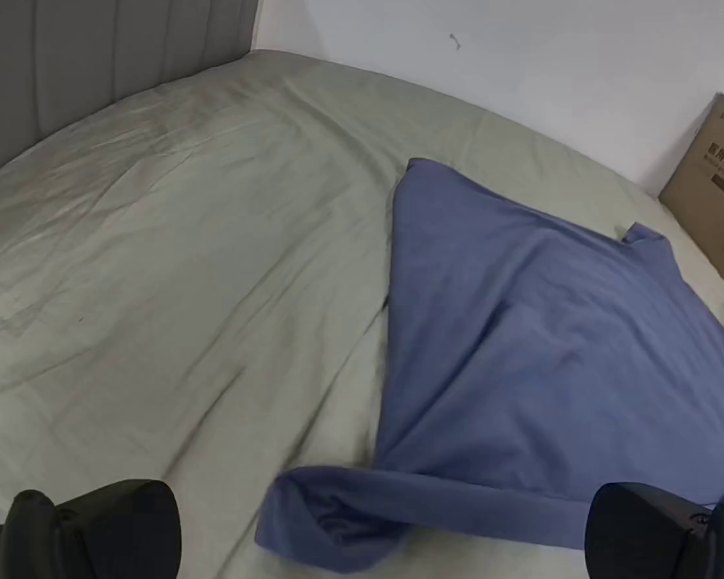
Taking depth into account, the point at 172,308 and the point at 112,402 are 7.8 cm apart.
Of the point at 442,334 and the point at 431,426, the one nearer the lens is the point at 431,426.
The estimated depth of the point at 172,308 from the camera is 23.2 cm.
